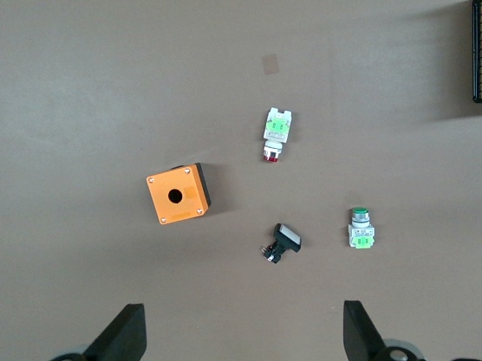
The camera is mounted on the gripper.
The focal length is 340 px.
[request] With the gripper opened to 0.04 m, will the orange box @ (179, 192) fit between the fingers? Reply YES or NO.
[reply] NO
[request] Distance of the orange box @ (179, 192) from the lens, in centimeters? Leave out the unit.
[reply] 51.7
